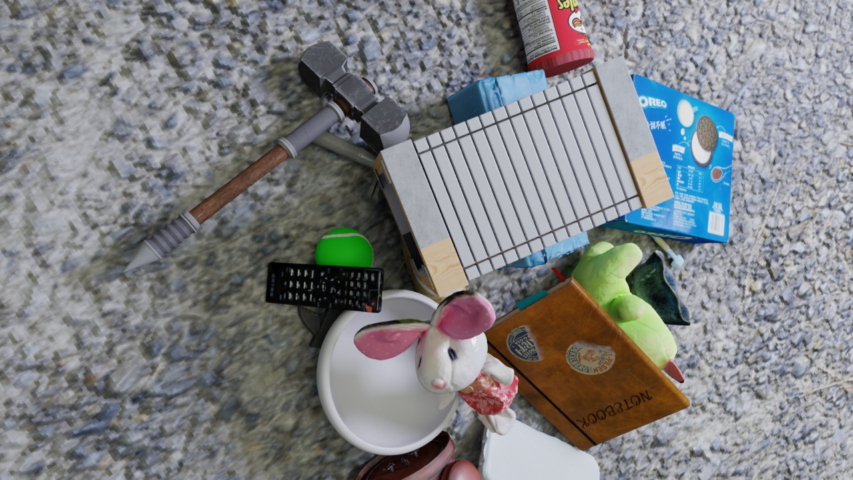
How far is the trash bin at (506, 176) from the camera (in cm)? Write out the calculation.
Edges: (397, 229), (650, 131)
True size parallel to the image plane ≈ 28.1 cm
Apparent size = √((650 - 397)² + (229 - 131)²) = 271 px
Focal length ≈ 610 px
Distance from the camera = focal length · true size / apparent size = 610 · 28.1 / 271 = 63.3 cm
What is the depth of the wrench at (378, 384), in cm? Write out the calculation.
Edges: (340, 316), (429, 440)
True size parallel to the image plane ≈ 18.2 cm
Apparent size = √((429 - 340)² + (440 - 316)²) = 153 px
Distance from the camera = focal length · true size / apparent size = 610 · 18.2 / 153 = 72.6 cm
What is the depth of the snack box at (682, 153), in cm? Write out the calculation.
Edges: (687, 94), (660, 237)
True size parallel to the image plane ≈ 20.3 cm
Apparent size = √((687 - 660)² + (237 - 94)²) = 146 px
Distance from the camera = focal length · true size / apparent size = 610 · 20.3 / 146 = 84.8 cm
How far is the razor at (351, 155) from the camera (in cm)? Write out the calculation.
Edges: (317, 136), (379, 200)
True size parallel to the image plane ≈ 10.3 cm
Apparent size = √((379 - 317)² + (200 - 136)²) = 89 px
Distance from the camera = focal length · true size / apparent size = 610 · 10.3 / 89 = 70.6 cm
